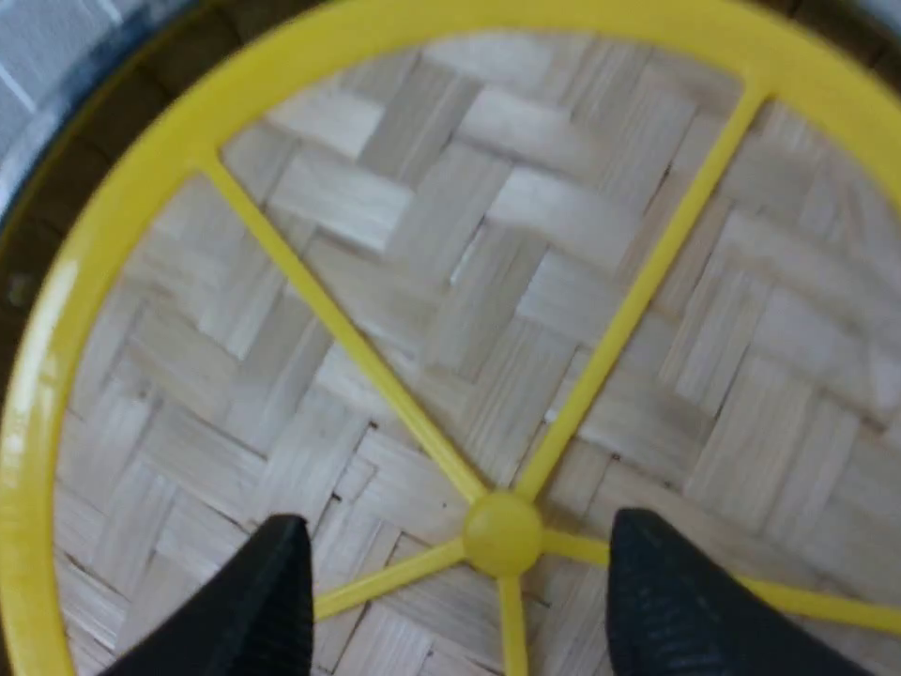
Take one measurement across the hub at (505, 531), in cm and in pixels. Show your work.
Real span ~ 1.6 cm
Opposite edges: (481, 567), (524, 506)
Apparent span = sqrt((524 - 481)**2 + (567 - 506)**2) = 75 px
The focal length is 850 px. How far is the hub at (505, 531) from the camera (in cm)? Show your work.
Depth = focal length * real span / apparent span = 850 * 1.6 / 75 = 18.1 cm
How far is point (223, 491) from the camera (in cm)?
20.0
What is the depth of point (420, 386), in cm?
19.6
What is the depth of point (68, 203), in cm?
21.6
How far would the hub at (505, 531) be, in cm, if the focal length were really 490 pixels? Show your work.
Depth = focal length * real span / apparent span = 490 * 1.6 / 75 = 10.5 cm
